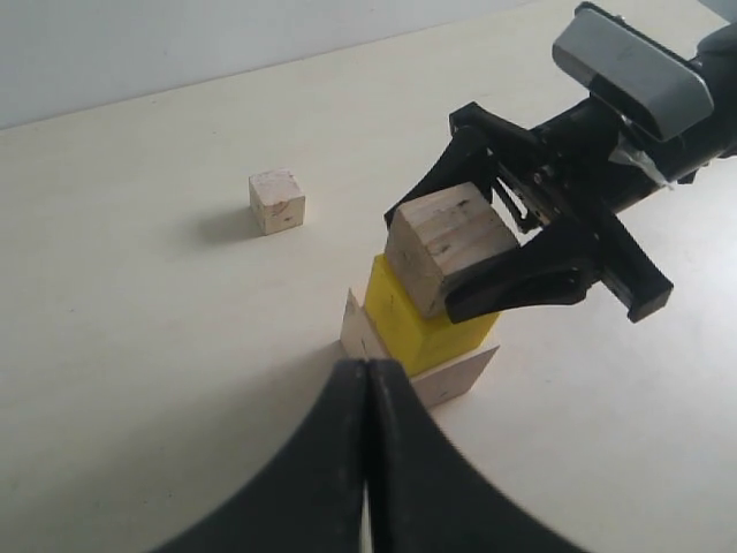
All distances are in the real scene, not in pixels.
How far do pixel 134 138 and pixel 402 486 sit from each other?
22.35 inches

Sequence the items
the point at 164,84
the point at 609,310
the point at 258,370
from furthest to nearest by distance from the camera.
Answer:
1. the point at 164,84
2. the point at 609,310
3. the point at 258,370

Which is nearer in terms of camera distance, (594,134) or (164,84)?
(594,134)

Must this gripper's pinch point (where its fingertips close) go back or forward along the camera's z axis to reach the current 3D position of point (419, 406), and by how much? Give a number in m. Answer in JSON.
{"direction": "back", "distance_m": 0.024}

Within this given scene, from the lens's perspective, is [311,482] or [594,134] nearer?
[311,482]

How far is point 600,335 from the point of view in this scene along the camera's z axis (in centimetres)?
49.5

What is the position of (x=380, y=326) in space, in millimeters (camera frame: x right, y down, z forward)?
(9, 50, 371)

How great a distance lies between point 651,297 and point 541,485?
221 mm

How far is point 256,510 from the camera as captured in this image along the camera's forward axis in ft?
0.215

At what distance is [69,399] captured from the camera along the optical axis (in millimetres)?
408

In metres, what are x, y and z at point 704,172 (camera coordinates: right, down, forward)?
(0.379, -0.088, 0.643)

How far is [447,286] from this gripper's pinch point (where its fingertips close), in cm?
17.7

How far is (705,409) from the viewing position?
46.4 cm

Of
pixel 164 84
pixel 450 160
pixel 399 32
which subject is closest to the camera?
pixel 450 160

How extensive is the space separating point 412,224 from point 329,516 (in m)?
0.238

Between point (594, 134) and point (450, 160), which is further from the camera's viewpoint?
point (450, 160)

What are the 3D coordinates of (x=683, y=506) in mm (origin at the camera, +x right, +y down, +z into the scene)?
(230, 186, 416)

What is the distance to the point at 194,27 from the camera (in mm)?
577

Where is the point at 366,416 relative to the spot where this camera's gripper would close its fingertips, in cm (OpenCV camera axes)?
(-0.2, -0.3, -2.2)

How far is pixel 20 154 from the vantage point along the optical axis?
53.8 centimetres

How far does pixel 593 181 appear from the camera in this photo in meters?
0.290

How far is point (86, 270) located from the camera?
1.552ft

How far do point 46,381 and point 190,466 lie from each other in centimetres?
12.5

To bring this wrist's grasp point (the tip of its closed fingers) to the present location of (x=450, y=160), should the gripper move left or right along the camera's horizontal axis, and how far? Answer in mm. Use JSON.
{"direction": "right", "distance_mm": 46}

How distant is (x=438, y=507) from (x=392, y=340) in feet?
0.962

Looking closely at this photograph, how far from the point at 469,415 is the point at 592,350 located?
13.0 centimetres

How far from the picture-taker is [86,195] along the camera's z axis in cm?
52.0
